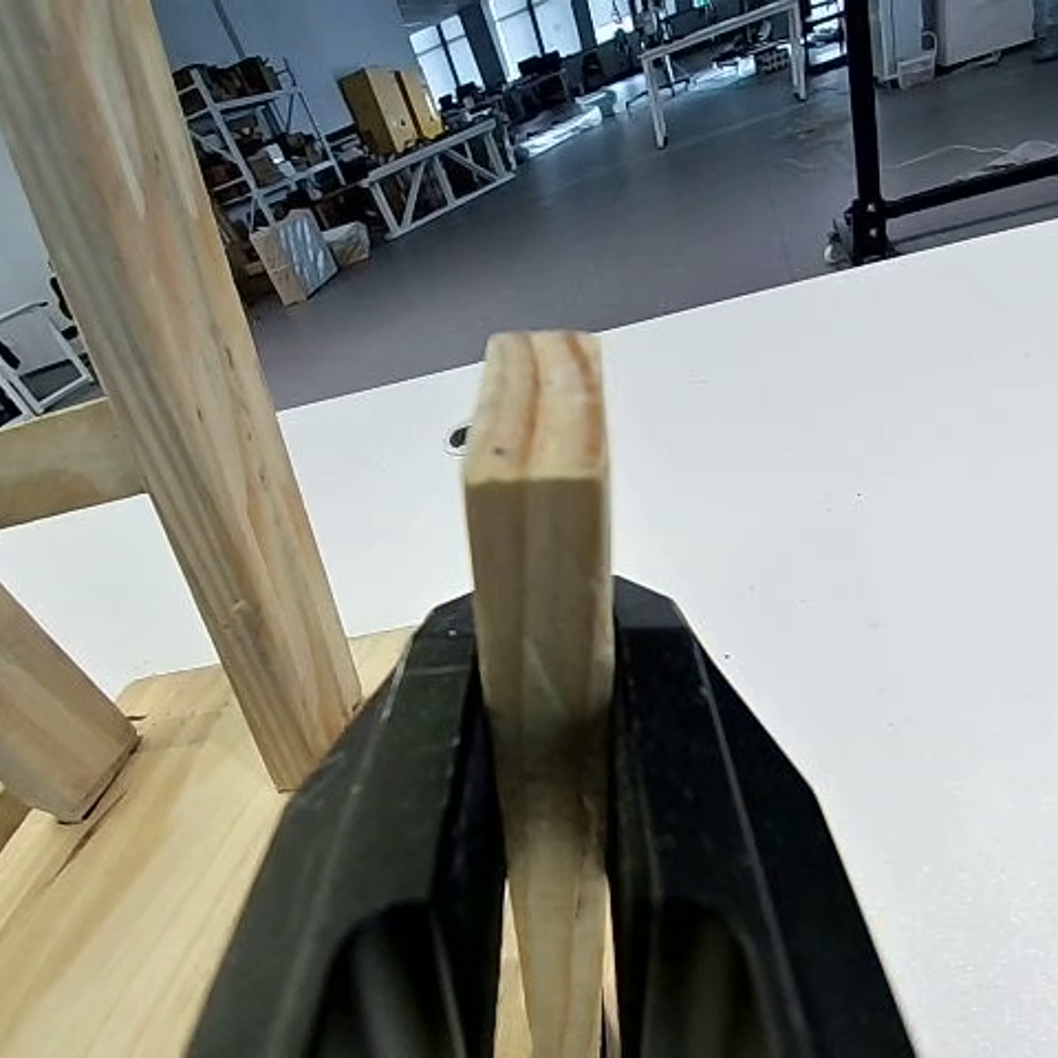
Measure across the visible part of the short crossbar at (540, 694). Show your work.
Real size ≈ 1.2 cm
Edge pixels: (485, 696), (611, 692)
Apparent size = √((611 − 485)² + (696 − 692)²) = 126 px
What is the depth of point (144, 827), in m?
0.211
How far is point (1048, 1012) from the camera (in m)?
0.128
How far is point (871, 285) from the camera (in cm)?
39.4
